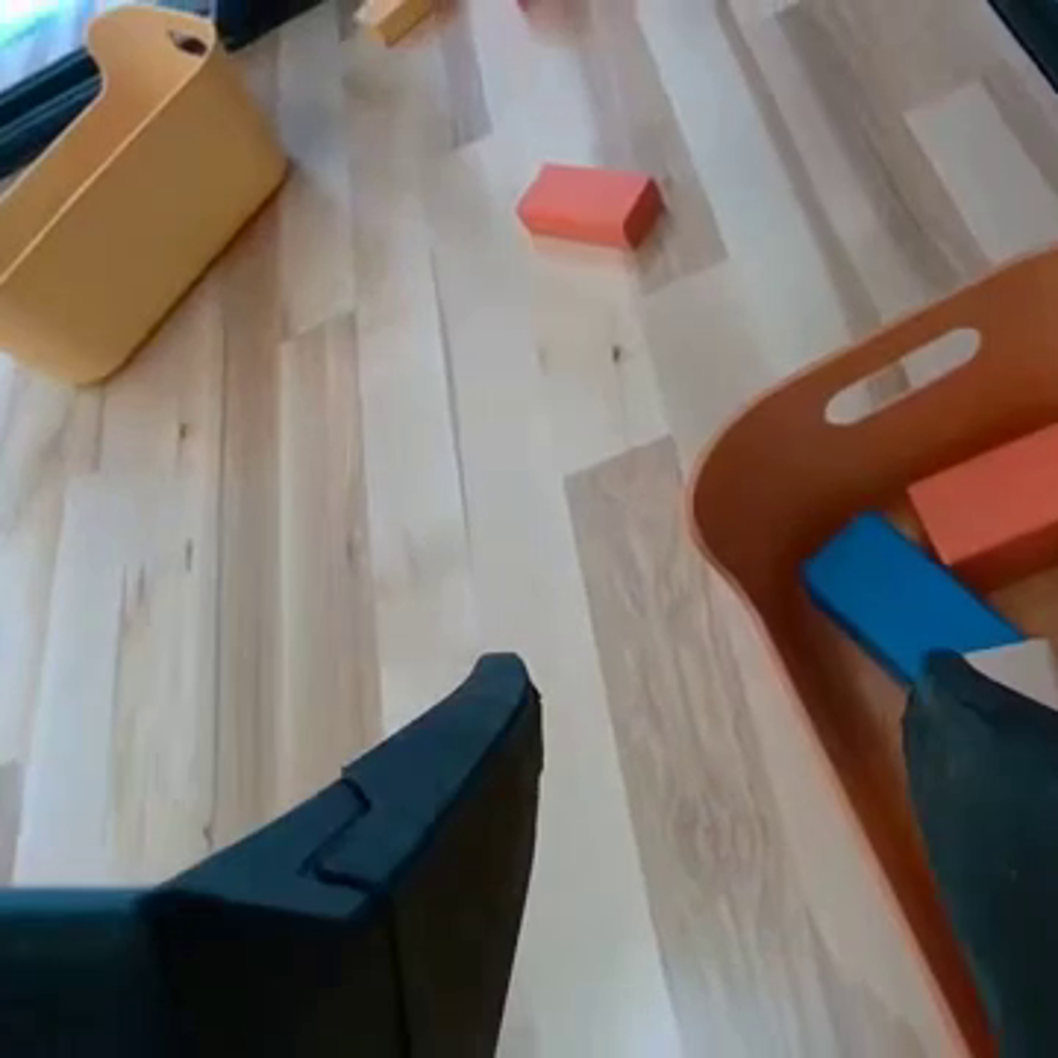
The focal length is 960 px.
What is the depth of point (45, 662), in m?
0.43
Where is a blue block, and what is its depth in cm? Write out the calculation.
Position in the image: (880, 586)
Edges: (867, 652), (944, 567)
Size in the image = sqrt((944 - 867)^2 + (652 - 567)^2) = 115 px
Real size: about 3.2 cm
Distance = focal length * real size / size in the image = 960 * 3.2 / 115 = 26.7 cm
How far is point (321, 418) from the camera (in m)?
0.44
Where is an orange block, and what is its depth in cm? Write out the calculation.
Position in the image: (1006, 509)
Edges: (1008, 446), (1055, 560)
Size in the image = sqrt((1055 - 1008)^2 + (560 - 446)^2) = 123 px
Real size: about 3.6 cm
Distance = focal length * real size / size in the image = 960 * 3.6 / 123 = 28.1 cm
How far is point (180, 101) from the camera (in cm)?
46.6
